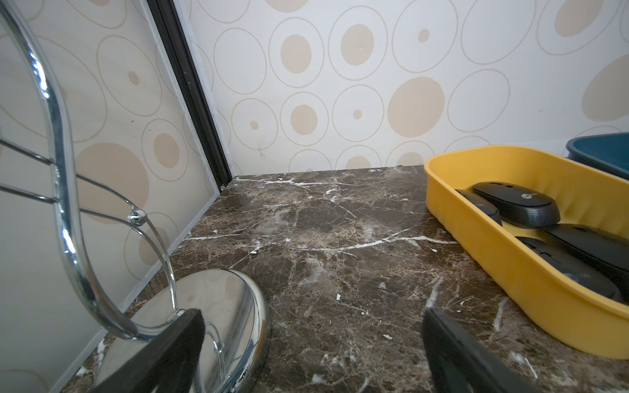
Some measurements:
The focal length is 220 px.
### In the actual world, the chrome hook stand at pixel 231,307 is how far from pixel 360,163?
38.0 centimeters

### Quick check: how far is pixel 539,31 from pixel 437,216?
34.4 centimeters

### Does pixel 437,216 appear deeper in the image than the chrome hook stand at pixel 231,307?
yes

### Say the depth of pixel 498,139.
44.1 centimeters

